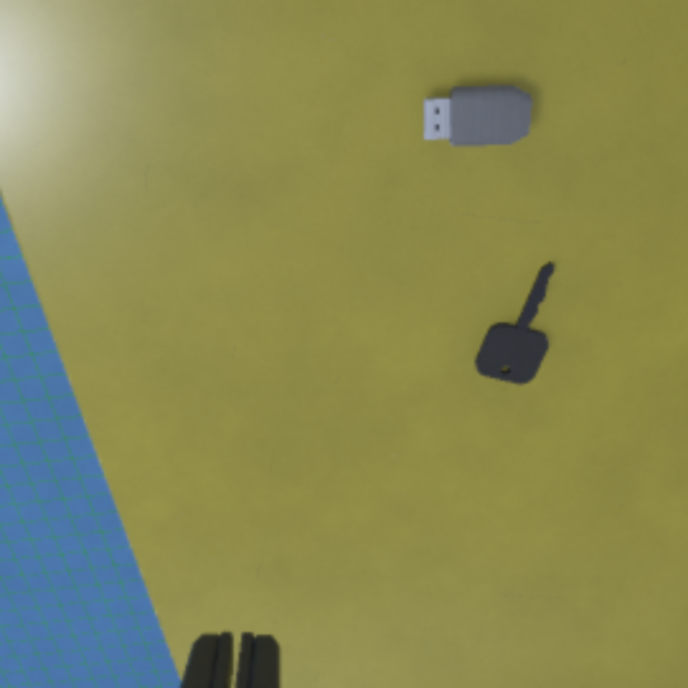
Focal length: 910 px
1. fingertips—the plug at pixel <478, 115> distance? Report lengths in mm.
About 220 mm
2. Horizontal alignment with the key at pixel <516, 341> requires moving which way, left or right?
Right
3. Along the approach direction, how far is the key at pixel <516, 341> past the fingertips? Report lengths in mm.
About 222 mm
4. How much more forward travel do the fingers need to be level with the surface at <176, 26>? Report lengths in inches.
About 8.7 in
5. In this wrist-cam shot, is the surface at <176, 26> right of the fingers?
No
